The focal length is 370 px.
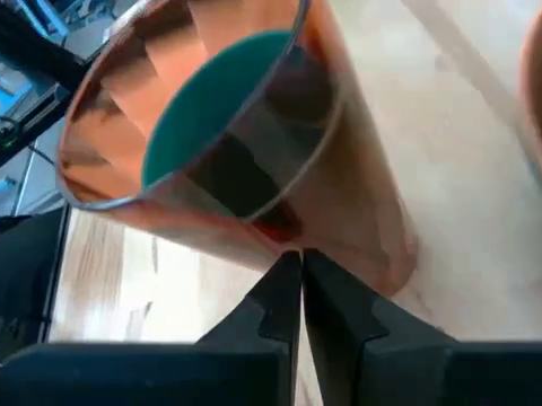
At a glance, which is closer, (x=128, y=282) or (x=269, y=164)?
(x=269, y=164)

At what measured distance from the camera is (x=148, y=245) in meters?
0.32

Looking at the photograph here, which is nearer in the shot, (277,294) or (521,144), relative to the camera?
(277,294)

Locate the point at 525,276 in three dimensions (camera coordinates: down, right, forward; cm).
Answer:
(3.3, 11.5, 16.5)

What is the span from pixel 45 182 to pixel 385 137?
2.37m

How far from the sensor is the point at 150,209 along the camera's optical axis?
0.08m

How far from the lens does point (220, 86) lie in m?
0.13

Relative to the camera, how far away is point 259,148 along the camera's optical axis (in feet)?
0.26

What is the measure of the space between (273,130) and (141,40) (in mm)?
85

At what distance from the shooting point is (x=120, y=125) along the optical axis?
0.442ft

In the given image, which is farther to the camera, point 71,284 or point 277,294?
point 71,284

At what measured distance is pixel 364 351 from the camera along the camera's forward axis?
0.06m

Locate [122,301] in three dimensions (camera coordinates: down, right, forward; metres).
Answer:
(0.082, -0.124, 0.306)

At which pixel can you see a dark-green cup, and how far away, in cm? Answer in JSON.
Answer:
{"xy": [217, 103], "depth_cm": 13.3}

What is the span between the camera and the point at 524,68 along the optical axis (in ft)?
0.41

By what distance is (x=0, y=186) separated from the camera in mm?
2455

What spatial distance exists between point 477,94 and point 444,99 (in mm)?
18

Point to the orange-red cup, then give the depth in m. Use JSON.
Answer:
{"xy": [251, 192], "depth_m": 0.087}

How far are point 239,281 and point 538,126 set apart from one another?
0.19 m
